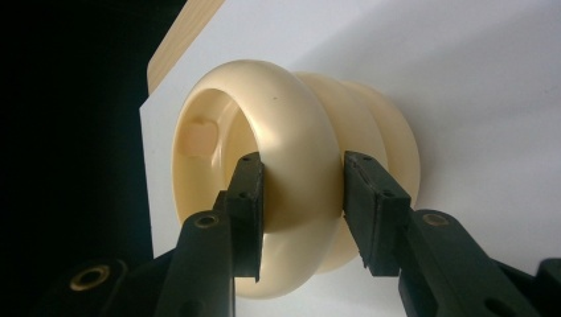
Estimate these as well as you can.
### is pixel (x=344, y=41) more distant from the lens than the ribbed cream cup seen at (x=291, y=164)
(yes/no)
yes

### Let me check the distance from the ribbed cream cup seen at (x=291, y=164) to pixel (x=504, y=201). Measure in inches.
Approximately 4.4 inches.

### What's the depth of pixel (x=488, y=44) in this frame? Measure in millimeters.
Close to 135 millimeters.

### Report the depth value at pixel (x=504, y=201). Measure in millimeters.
It's roughly 134 millimeters from the lens.

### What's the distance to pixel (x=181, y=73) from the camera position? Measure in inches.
Approximately 16.4 inches.

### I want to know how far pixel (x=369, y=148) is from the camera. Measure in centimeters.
Looks like 11.5 centimeters.

